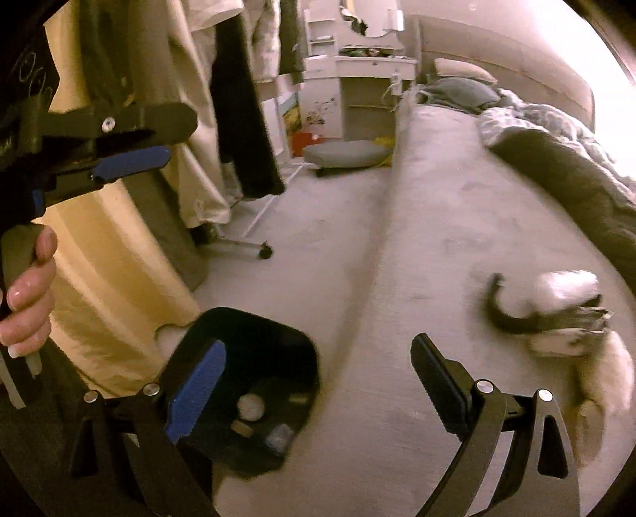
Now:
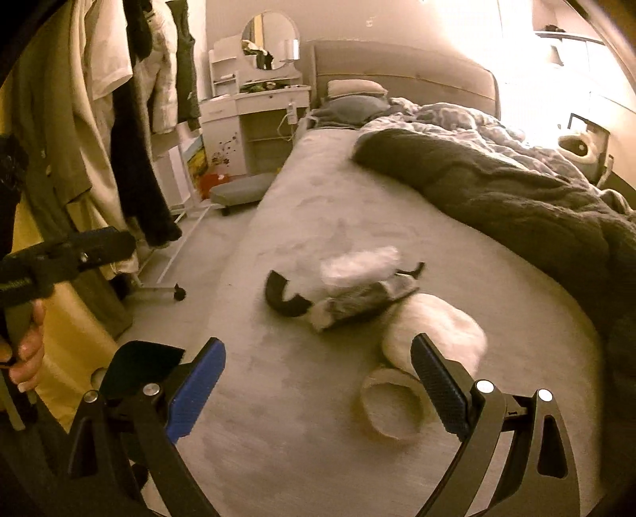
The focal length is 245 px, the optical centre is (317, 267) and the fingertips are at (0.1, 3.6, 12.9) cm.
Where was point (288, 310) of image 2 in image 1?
[515, 326]
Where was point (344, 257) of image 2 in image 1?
[559, 276]
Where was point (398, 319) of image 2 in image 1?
[604, 353]
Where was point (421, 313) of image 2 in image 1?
[618, 352]
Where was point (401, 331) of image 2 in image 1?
[607, 367]
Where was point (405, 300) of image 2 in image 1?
[605, 334]
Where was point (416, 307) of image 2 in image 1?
[614, 344]
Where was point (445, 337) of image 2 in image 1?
[627, 376]
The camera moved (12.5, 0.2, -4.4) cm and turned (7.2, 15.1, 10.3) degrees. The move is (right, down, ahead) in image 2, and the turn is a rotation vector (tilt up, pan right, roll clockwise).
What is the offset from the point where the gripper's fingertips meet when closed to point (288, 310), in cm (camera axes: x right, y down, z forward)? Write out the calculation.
Same point in image 1: (515, 326)
Lens distortion: too large to triangulate
Depth by eye ≈ 19.0 cm
Right of the camera = (x − centre x) × depth / focal length = (288 − 317) × 19.0 / 245 = -2.2 cm
Down from the camera = (y − centre y) × depth / focal length = (310 − 267) × 19.0 / 245 = 3.3 cm
From the fingertips = (right, down, depth) − fingertips = (-2.2, 3.3, 19.0) − (0.1, 3.6, 12.9) = (-2.3, -0.3, 6.1) cm
Between the fingers? no
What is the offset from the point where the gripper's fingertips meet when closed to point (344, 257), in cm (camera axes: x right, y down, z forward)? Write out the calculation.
Same point in image 1: (559, 276)
Lens distortion: too large to triangulate
Depth by eye ≈ 20.1 cm
Right of the camera = (x − centre x) × depth / focal length = (344 − 317) × 20.1 / 245 = 2.2 cm
Down from the camera = (y − centre y) × depth / focal length = (257 − 267) × 20.1 / 245 = -0.8 cm
From the fingertips = (right, down, depth) − fingertips = (2.2, -0.8, 20.1) − (0.1, 3.6, 12.9) = (2.1, -4.4, 7.2) cm
Between the fingers? no
